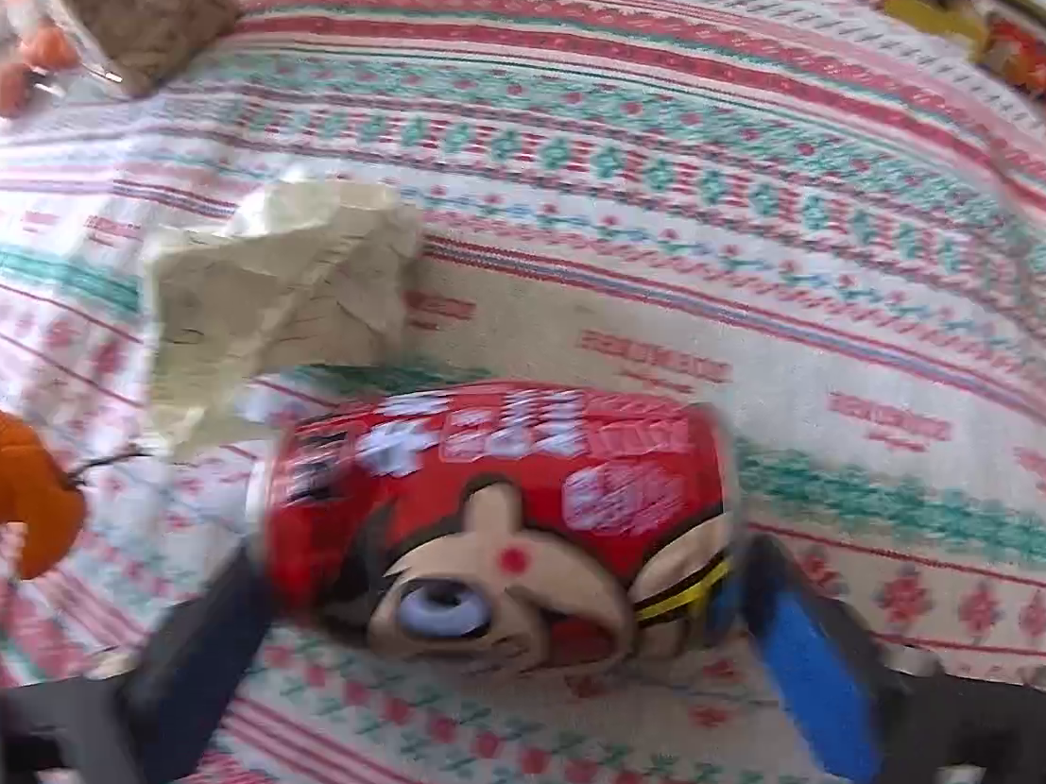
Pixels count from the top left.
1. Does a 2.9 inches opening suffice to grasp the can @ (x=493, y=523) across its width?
Yes
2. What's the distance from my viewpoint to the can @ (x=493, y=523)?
85 millimeters
